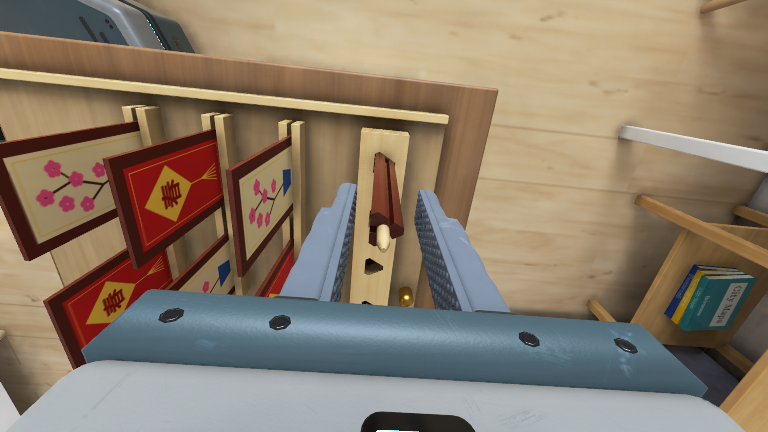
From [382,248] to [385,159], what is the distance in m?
0.16

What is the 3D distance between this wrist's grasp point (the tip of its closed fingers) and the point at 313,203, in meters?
0.15

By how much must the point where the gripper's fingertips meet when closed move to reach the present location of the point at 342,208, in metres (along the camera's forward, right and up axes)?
(-0.048, -0.023, -0.005)

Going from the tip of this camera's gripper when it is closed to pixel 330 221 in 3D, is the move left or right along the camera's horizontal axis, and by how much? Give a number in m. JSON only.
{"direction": "left", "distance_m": 0.027}

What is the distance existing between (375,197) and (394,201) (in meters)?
0.02

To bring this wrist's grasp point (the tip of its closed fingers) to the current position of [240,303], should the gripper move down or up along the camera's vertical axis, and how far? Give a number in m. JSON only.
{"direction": "down", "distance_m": 0.030}

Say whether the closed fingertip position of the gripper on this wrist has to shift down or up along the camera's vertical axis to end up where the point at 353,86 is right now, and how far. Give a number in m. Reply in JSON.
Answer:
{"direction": "up", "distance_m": 0.118}

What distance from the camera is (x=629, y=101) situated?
101.3 cm

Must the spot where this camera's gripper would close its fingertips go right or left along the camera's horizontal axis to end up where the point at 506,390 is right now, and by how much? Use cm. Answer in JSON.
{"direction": "right", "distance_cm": 2.2}

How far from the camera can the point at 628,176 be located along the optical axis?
3.671ft

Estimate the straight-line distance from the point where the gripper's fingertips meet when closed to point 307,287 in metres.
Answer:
0.12

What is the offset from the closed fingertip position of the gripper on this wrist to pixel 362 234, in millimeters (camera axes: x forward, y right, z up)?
(123, -25, -29)

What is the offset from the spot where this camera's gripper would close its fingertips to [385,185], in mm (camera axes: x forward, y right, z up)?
(7, 0, 13)

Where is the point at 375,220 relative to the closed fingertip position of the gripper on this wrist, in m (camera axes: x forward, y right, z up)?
(-0.042, -0.006, -0.011)

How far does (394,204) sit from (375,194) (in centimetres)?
1.4

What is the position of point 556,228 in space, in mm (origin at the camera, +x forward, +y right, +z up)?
(1204, 679, -49)

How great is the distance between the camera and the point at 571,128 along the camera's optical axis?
104.8 centimetres

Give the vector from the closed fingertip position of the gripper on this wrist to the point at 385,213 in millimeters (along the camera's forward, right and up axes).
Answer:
(-39, -1, -7)

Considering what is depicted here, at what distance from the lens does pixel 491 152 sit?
1079 mm

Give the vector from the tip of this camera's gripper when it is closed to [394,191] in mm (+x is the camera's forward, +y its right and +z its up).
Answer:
(9, 6, 9)
